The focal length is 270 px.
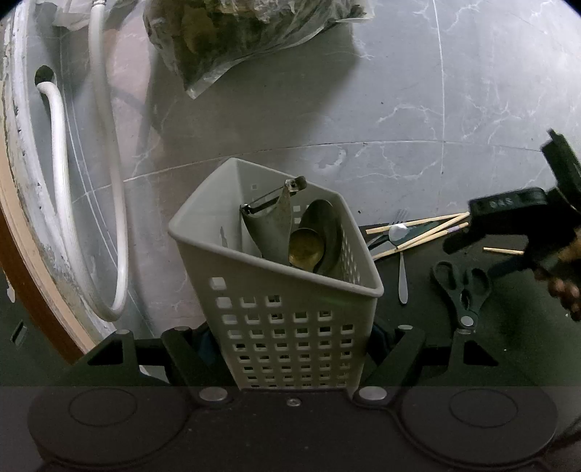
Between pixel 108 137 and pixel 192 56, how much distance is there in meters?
0.172

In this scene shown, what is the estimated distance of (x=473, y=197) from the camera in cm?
42.4

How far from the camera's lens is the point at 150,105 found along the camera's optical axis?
0.310m

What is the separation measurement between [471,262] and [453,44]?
34.9 centimetres

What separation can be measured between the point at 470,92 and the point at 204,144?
1.448ft

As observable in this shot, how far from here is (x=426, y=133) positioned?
36.2 centimetres

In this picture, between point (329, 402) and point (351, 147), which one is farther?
point (351, 147)

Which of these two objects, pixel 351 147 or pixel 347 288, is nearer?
pixel 347 288

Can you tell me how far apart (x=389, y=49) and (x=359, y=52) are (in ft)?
0.155

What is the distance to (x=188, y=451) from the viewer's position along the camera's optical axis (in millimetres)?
40

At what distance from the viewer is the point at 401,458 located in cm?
3.7

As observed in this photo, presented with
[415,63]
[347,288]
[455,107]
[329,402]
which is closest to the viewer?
[329,402]

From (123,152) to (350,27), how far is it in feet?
1.252

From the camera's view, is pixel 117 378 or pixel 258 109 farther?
pixel 258 109

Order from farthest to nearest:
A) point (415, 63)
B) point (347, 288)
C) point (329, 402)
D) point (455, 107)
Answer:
point (455, 107) > point (415, 63) > point (347, 288) > point (329, 402)

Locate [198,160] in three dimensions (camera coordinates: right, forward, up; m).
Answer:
(-0.134, 0.363, 0.128)

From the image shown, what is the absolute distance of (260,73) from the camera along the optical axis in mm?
307

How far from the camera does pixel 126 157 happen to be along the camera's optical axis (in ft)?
1.132

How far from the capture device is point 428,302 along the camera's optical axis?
268mm

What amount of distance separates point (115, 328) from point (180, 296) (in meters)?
0.147

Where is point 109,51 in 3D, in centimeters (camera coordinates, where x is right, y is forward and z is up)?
(-26.9, 24.9, 29.3)

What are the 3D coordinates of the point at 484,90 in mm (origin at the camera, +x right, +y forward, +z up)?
(338, 317, 274)

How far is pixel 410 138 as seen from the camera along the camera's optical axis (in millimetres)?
366
